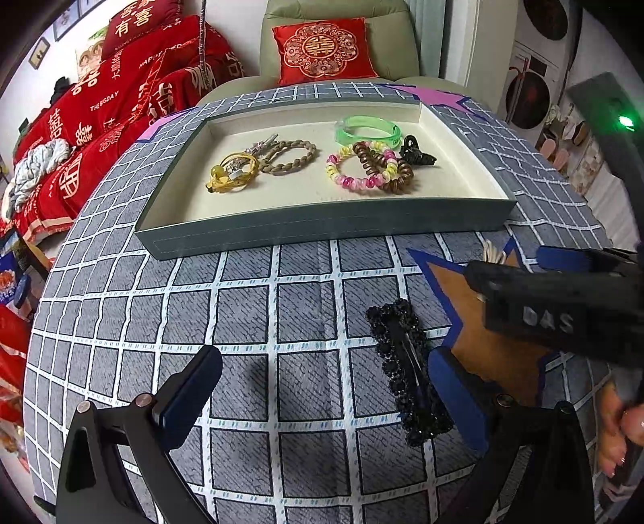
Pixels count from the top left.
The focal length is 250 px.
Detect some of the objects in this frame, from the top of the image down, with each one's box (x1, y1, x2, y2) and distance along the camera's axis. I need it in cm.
shallow cardboard tray: [135, 100, 516, 260]; 19.6 cm
green bracelet: [335, 115, 402, 149]; 22.4 cm
black beaded hair clip: [400, 135, 437, 166]; 20.4 cm
brown braided hair tie: [259, 139, 317, 175]; 20.8 cm
yellow hair tie: [205, 152, 259, 193]; 19.7 cm
black beaded hair clip: [366, 299, 454, 447]; 12.1 cm

